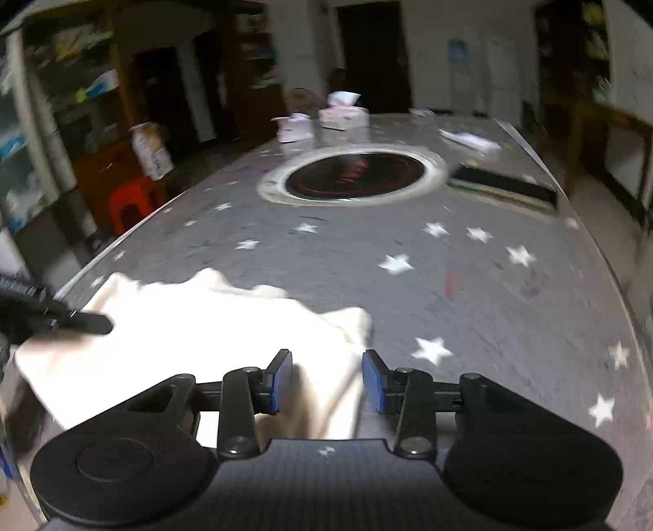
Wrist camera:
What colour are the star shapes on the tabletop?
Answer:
The star shapes are white.
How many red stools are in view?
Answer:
There is one red stool.
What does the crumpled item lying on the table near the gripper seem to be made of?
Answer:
Soft fabric
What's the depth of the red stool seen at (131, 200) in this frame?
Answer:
Depth: 162.5cm.
